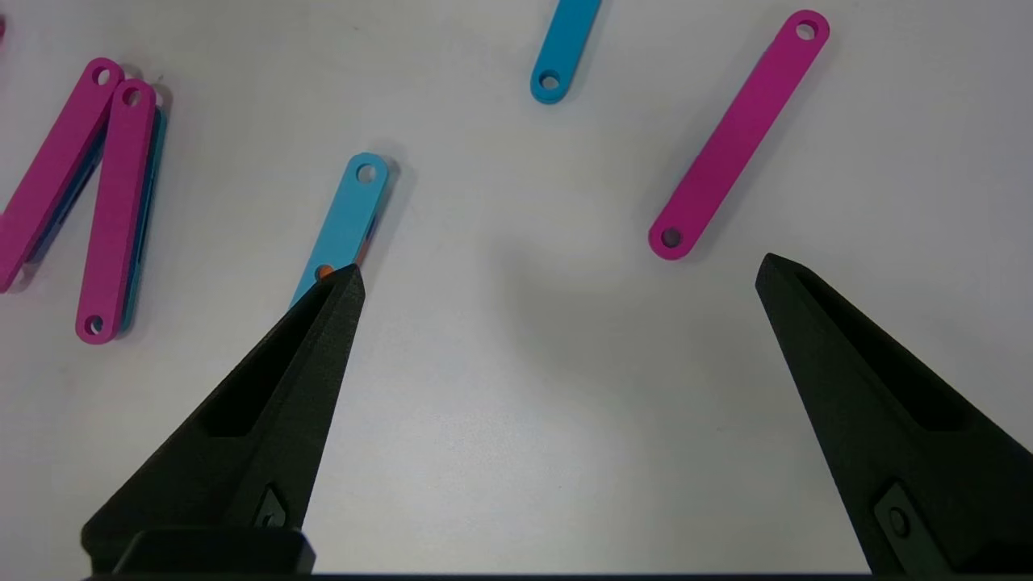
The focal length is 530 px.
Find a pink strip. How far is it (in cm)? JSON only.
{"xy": [784, 65], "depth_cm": 23.1}
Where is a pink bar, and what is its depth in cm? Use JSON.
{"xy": [81, 122], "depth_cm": 25.5}
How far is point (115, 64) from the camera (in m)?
0.257
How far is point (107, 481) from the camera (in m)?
0.250
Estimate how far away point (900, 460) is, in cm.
7.6
